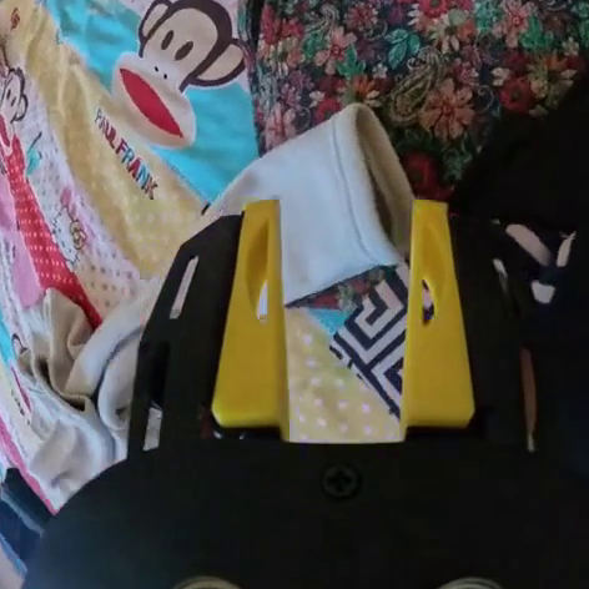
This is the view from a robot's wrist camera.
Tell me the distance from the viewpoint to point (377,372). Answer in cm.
Approximately 19.4 centimetres.
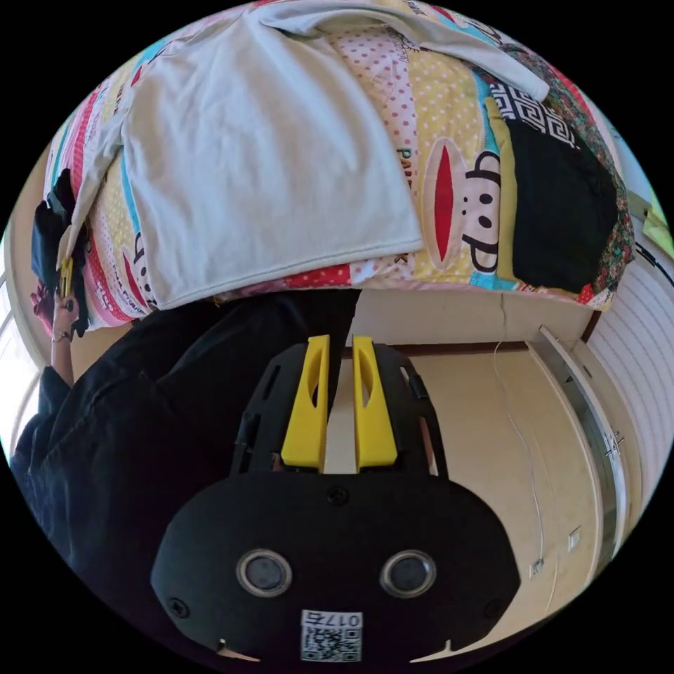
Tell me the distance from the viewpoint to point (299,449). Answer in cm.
Approximately 6.2 centimetres.
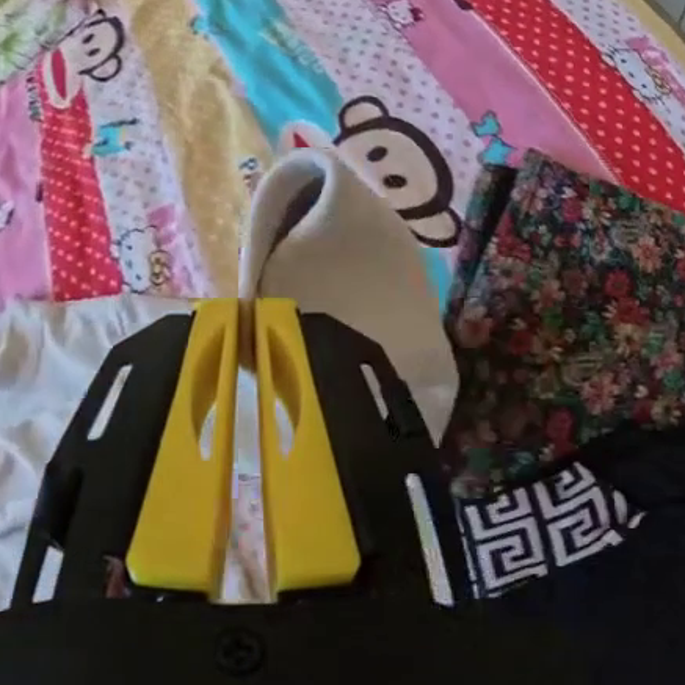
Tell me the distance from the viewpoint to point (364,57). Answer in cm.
Approximately 43.5 centimetres.
